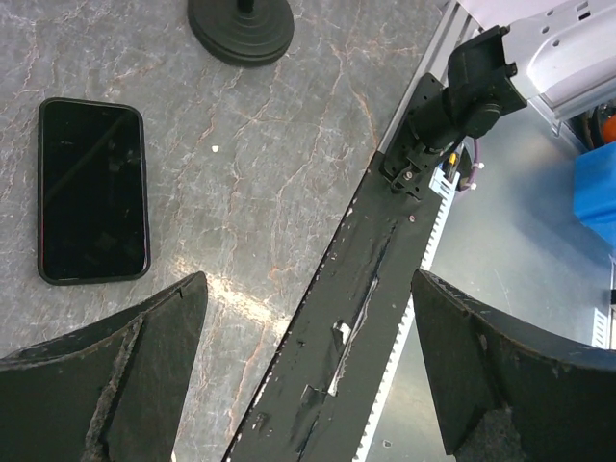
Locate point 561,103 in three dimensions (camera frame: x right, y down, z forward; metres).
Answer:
(0.455, -0.236, 0.684)

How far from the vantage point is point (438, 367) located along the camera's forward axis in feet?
0.391

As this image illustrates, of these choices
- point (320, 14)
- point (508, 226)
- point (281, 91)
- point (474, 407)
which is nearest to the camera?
point (474, 407)

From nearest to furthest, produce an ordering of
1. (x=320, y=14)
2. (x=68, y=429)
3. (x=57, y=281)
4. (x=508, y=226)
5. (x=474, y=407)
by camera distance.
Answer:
(x=68, y=429) < (x=474, y=407) < (x=57, y=281) < (x=320, y=14) < (x=508, y=226)

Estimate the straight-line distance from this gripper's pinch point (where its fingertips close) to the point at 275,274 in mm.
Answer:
218

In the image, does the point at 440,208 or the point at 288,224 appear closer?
the point at 288,224

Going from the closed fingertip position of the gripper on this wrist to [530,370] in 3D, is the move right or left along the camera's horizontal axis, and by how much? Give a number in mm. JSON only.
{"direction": "right", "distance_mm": 41}

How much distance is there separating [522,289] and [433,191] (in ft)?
0.647

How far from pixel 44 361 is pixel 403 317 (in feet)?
1.284

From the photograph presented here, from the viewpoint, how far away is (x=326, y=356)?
14.42 inches

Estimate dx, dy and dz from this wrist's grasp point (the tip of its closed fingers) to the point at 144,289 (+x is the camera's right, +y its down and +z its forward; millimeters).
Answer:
(-136, 28, 157)

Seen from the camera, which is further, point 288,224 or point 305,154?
point 305,154

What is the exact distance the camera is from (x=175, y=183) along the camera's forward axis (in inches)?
13.33

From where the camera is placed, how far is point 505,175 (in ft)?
1.907

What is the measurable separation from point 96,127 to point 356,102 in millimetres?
295

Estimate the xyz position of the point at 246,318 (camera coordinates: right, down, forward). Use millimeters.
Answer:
(-60, 77, 341)

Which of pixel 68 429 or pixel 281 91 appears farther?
pixel 281 91

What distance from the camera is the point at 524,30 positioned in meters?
0.355

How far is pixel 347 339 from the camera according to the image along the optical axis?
0.381m

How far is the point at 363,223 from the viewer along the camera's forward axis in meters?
0.427

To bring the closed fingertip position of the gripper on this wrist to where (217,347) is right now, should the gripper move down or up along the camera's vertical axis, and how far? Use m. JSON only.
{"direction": "down", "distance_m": 0.080}

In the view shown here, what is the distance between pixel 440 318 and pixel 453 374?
1.7 cm

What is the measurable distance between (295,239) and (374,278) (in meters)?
0.100

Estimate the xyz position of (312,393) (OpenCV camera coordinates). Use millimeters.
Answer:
(-1, 150, 350)

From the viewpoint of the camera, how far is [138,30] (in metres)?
0.357

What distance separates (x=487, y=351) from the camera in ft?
0.280

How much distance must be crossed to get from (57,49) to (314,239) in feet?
0.929
